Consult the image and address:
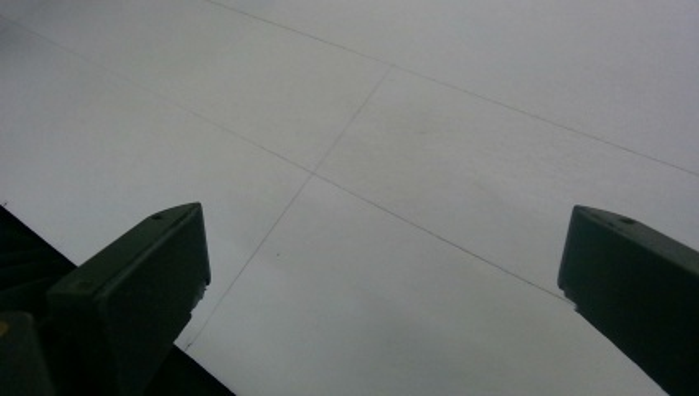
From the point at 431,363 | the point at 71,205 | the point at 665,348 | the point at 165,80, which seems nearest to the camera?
the point at 665,348

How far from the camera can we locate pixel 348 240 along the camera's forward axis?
0.186 meters

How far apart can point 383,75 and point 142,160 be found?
0.161m

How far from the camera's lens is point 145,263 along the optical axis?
0.065 m

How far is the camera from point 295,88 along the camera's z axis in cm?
23.4

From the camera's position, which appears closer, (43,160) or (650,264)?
(650,264)

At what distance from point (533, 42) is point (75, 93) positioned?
1.041 ft

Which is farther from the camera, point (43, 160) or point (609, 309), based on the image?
point (43, 160)

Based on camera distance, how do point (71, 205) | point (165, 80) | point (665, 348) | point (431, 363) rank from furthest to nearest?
point (165, 80) > point (71, 205) > point (431, 363) > point (665, 348)

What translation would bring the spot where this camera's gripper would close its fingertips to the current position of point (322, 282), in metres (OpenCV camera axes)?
(-0.022, 0.033, 0.065)

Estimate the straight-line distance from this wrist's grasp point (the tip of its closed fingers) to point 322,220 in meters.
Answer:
0.083

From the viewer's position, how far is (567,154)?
19.4 cm

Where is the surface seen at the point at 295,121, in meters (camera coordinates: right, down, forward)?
(-0.032, -0.048, 0.223)

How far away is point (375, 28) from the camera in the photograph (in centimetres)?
25.1

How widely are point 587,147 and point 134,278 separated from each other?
8.61 inches

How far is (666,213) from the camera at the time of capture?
17.5 cm

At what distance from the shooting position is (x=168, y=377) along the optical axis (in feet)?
0.541

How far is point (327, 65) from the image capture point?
24.1 centimetres

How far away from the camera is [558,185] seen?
0.187 meters

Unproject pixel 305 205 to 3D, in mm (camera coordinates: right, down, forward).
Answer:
(-23, 4, 197)

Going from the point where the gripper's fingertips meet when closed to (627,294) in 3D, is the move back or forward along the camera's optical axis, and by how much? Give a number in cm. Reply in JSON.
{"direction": "back", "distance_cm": 3.7}

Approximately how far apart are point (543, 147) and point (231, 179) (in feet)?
0.582

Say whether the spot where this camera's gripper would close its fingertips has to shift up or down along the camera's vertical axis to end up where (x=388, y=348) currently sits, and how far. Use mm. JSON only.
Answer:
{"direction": "down", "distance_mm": 60}

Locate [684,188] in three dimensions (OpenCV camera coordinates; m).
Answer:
(0.170, -0.005, 0.179)

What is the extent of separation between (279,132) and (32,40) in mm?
234

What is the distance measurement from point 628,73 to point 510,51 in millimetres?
69

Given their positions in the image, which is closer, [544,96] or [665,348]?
[665,348]
